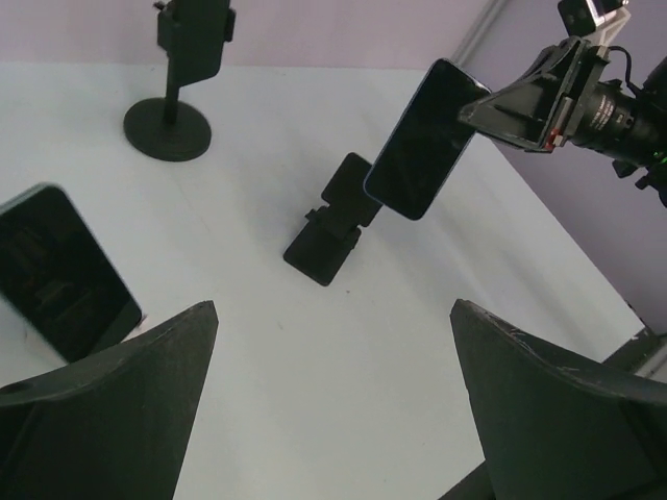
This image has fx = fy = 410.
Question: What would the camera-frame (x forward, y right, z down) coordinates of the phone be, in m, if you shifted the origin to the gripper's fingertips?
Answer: 0.244, 0.083, -0.126

